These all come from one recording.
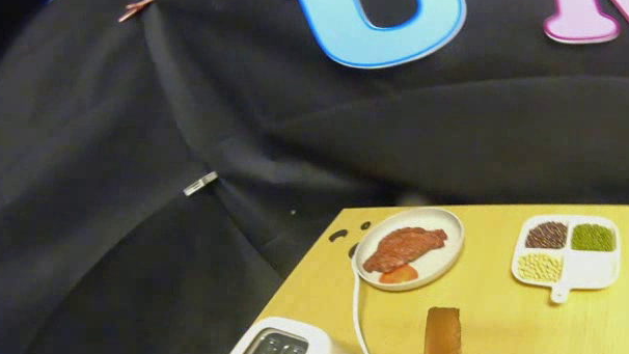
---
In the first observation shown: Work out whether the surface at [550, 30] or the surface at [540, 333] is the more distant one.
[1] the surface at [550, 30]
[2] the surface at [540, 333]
1
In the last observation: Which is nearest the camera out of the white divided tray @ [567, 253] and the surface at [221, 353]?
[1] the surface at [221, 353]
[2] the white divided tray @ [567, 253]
2
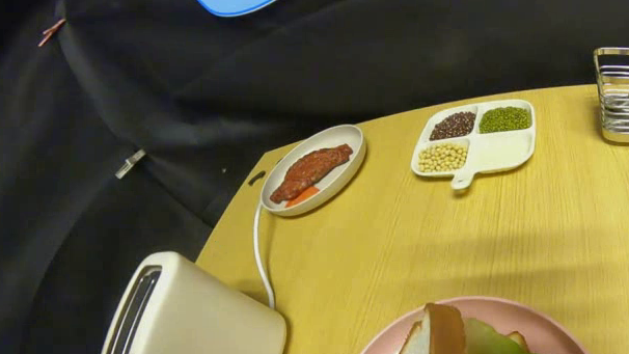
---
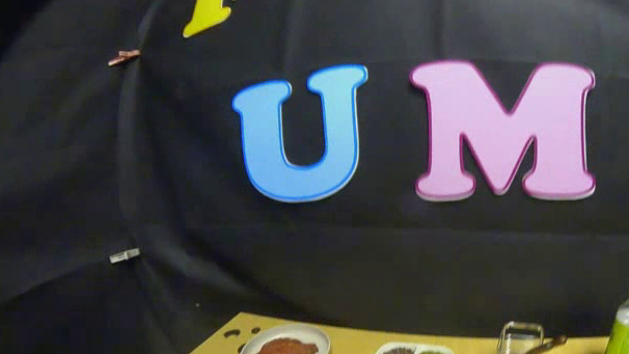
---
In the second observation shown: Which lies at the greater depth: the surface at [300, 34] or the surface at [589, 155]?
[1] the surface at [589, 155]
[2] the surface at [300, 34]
2
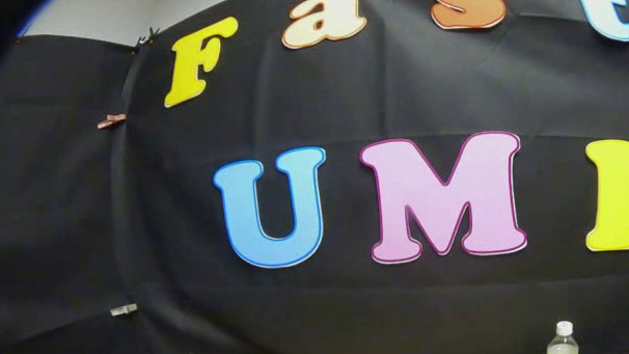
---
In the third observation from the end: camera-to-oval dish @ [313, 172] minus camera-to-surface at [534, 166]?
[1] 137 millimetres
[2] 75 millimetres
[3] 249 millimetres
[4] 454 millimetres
3
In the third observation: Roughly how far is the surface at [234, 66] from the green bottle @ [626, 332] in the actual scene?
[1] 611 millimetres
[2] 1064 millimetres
2
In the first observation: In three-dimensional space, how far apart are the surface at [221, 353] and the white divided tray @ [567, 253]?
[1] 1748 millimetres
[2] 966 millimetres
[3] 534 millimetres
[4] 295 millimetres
2
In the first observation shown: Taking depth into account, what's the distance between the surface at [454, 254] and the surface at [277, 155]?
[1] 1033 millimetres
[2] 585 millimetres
2
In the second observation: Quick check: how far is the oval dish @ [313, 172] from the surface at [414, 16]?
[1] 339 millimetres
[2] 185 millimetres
1
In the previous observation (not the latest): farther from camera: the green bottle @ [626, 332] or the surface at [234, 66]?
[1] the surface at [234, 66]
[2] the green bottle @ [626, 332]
1
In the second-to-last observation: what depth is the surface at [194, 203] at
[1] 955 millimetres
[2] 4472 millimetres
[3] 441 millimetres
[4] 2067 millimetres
1
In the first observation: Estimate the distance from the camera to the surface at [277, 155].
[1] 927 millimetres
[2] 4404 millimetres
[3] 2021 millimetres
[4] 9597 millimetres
1
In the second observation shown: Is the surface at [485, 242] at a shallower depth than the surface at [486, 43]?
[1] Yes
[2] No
1
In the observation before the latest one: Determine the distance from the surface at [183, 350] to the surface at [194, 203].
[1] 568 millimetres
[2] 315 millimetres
1
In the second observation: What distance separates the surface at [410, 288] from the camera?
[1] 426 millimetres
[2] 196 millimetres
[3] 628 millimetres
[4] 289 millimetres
4
